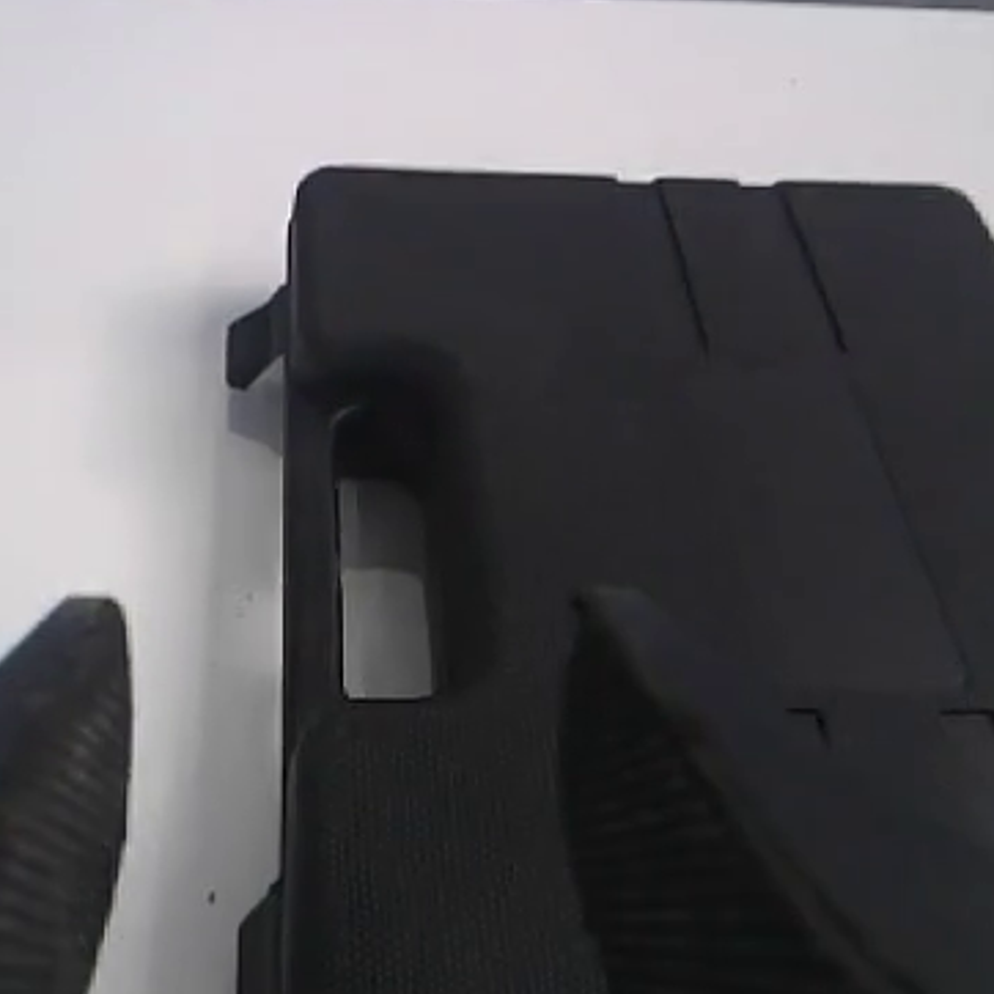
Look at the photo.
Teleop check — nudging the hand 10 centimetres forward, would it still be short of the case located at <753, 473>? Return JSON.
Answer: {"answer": true}
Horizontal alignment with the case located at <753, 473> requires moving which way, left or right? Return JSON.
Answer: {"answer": "right"}
